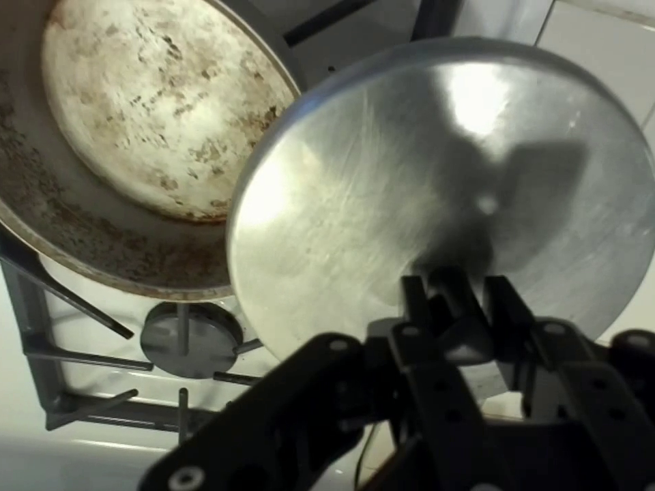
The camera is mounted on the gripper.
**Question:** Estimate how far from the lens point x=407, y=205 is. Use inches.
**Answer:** It's 6.2 inches away.

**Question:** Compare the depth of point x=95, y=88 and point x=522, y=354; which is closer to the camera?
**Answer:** Point x=522, y=354 is closer to the camera.

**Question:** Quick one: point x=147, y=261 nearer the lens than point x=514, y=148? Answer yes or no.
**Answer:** No.

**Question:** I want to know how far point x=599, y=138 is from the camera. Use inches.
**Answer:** Maybe 5.6 inches.

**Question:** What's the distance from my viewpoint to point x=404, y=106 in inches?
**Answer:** The camera is 5.5 inches from point x=404, y=106.

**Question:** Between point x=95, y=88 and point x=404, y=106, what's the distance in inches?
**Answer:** They're about 7.4 inches apart.

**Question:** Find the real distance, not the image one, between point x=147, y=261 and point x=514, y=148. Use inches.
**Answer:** About 8.2 inches.

